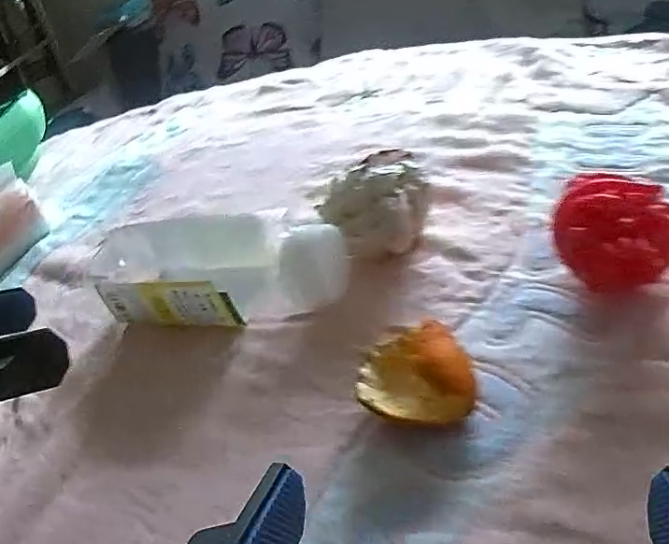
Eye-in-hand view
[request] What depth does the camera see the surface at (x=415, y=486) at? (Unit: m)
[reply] around 0.199 m
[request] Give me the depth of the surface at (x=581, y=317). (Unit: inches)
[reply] around 9.1 in
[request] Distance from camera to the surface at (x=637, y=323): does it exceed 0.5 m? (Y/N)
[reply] N
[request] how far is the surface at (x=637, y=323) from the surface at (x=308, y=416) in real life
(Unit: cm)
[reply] around 14.6 cm
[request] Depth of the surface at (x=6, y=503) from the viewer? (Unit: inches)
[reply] around 10.7 in
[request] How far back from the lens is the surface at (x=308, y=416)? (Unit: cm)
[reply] around 24.3 cm
